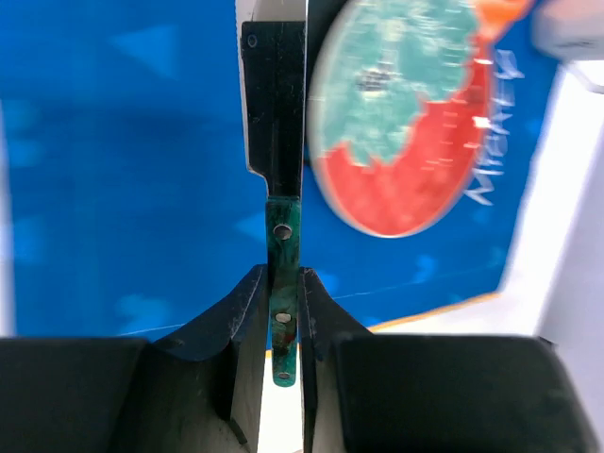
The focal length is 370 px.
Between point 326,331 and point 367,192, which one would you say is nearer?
point 326,331

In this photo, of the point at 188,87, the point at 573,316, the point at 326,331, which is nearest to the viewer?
the point at 326,331

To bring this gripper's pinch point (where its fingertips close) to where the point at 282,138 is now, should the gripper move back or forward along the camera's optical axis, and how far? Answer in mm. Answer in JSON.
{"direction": "back", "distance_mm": 44}

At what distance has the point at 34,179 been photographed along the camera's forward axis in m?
0.203

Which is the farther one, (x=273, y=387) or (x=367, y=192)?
(x=273, y=387)

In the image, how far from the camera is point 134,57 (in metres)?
0.212

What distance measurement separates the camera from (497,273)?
52.8 centimetres

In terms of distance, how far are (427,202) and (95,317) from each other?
0.303 meters

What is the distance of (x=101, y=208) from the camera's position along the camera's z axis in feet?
0.741

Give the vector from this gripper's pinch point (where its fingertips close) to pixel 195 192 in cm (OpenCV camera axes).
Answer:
(-6.5, -4.5, 10.6)

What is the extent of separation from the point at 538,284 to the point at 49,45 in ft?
2.347

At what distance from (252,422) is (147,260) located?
184mm

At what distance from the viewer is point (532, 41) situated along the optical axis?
41.6 cm

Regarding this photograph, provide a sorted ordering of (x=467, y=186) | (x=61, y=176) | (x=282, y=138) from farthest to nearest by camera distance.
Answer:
1. (x=467, y=186)
2. (x=61, y=176)
3. (x=282, y=138)

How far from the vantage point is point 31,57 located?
187mm

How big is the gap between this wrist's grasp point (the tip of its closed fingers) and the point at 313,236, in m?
0.175

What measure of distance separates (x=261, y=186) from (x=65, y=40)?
146mm

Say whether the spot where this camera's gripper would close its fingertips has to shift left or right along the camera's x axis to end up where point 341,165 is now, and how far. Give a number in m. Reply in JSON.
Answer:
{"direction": "right", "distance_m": 0.040}

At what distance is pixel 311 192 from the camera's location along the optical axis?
30.8 cm

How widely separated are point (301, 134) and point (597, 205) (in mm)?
770

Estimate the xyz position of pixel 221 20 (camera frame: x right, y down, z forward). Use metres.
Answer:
(-0.049, -0.135, 0.232)

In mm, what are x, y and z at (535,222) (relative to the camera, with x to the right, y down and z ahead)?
(357, -15, 550)

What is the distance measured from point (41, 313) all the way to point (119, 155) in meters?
0.109

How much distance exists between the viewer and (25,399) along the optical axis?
30mm

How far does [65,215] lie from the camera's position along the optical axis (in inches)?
8.52

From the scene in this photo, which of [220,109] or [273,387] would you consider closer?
[220,109]

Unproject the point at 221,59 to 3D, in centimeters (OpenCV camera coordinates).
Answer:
(-5.0, -11.2, 23.9)
